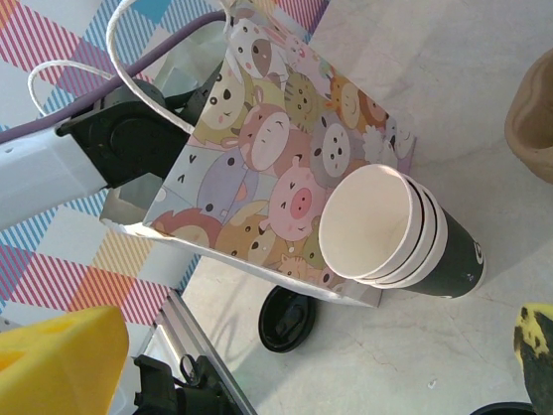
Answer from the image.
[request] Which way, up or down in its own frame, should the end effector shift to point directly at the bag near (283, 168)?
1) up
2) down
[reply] 2
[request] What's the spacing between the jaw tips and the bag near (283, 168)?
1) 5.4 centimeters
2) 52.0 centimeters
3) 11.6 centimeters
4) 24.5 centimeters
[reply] 4
